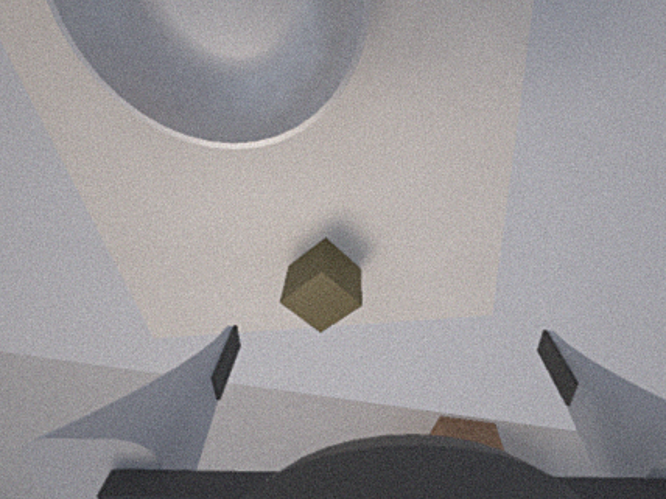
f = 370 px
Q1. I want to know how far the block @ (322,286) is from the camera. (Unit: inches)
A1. 9.4 in

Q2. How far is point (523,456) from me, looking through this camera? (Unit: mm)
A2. 1904 mm

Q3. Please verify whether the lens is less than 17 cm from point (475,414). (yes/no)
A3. no

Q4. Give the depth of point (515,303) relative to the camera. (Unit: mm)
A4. 295 mm

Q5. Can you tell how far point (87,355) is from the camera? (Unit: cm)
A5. 35.2 cm

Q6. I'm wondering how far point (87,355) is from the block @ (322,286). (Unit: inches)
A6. 9.6 in

